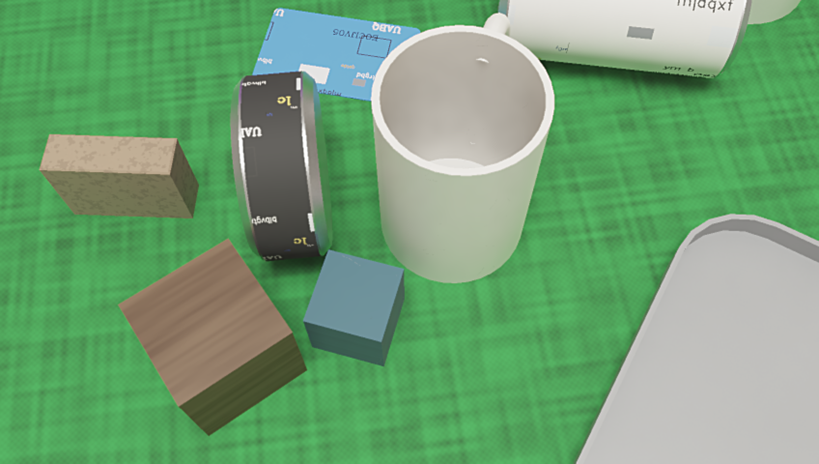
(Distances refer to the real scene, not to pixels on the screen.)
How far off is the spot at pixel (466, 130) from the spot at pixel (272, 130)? 10.6 cm
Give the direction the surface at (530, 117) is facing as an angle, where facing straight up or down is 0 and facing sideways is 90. 90 deg
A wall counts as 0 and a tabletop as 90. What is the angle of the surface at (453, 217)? 0 deg
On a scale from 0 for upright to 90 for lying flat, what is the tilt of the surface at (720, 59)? 5 deg
